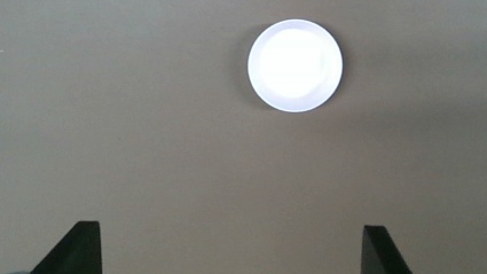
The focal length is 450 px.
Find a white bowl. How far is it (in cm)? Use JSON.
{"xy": [296, 67], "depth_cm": 60.7}
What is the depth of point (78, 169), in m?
0.64
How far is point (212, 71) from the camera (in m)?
0.61
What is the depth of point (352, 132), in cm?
61.9
